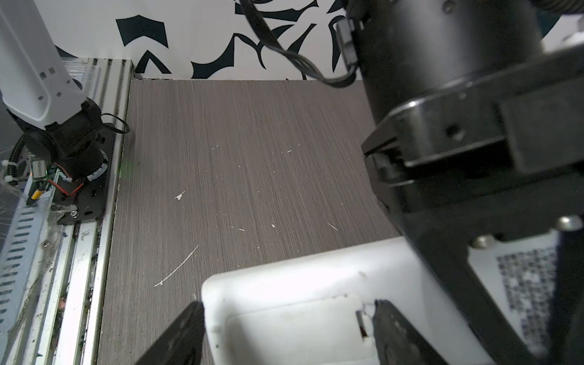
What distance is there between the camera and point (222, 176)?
19.47 inches

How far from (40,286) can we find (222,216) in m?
0.25

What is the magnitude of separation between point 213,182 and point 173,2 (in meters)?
0.41

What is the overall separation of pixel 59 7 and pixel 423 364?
779 millimetres

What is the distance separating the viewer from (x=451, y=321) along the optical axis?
0.09 m

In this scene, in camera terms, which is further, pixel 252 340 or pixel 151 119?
pixel 151 119

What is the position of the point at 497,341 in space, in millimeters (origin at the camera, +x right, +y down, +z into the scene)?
(67, 49, 83)

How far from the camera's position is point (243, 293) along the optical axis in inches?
4.29

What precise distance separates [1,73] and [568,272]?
43.9 centimetres

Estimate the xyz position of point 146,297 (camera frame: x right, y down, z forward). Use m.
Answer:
(-0.211, 0.155, 0.365)

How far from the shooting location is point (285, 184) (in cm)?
51.5

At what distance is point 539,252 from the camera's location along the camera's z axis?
0.280ft

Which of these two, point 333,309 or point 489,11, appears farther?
point 333,309

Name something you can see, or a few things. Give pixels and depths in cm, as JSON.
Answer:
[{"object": "rectangular white battery cover", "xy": [298, 344], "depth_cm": 10.2}]

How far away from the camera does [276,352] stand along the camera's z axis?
104mm

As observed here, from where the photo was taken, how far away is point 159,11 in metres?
0.55

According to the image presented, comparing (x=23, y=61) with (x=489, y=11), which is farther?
(x=23, y=61)

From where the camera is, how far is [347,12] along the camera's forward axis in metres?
0.10
